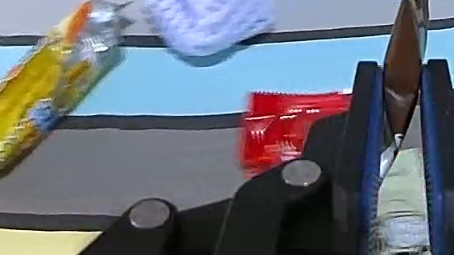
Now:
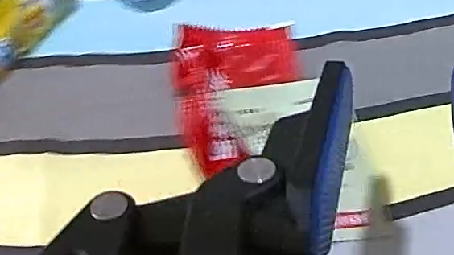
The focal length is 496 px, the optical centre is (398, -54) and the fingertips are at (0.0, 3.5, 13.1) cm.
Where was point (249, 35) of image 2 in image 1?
[320, 100]
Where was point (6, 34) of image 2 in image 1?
[48, 94]
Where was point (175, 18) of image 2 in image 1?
[236, 77]
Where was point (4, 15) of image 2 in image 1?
[45, 72]
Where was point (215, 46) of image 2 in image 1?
[283, 113]
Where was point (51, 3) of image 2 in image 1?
[98, 58]
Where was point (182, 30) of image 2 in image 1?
[252, 98]
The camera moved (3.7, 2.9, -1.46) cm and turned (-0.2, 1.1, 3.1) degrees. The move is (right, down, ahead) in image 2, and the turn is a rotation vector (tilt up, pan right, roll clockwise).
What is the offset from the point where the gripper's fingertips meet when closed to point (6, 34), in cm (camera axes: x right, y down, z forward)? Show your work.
In image 1: (48, 94)
Lens distortion: too large to triangulate
Estimated depth ≈ 17.9 cm
Right of the camera ≈ -18.7 cm
Down from the camera ≈ 4.2 cm
From the fingertips = (right, down, depth) - fingertips = (-18.7, 4.2, 17.9) - (0.0, 3.5, 13.1) = (-18.7, 0.7, 4.8) cm
Is that point where the fingertips would close? no
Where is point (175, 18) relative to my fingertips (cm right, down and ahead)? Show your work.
In image 1: (236, 77)
Lens distortion: large, but it mostly cancels out here
With the camera's turn undone = (236, 77) rotated by (0.2, -1.1, -3.1) degrees = (233, 85)
Shift in y = 85 - 18 = 67 px
Pixels from centre = 85 - (-54) = 139 px
Depth = (focal length · move down - pixels from centre · move ahead) / shift = (496 · 2.9 - 139 · (-1.46)) / 67 = (1438.4 - (-202.94)) / 67 = 1641.34 / 67 = 24.5 cm
Right of the camera ≈ -11.9 cm
Down from the camera ≈ 3.9 cm
From the fingertips = (right, down, depth) - fingertips = (-11.9, 3.9, 24.5) - (0.0, 3.5, 13.1) = (-11.9, 0.4, 11.4) cm
Is that point where the fingertips would close? no
